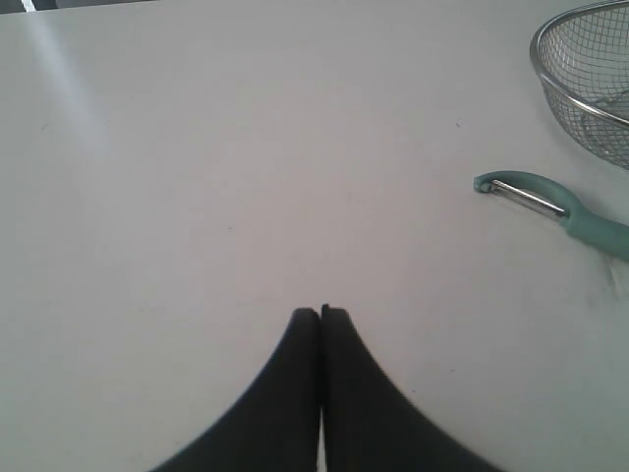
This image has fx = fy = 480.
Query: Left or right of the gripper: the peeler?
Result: right
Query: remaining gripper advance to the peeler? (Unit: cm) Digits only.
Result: 21.4
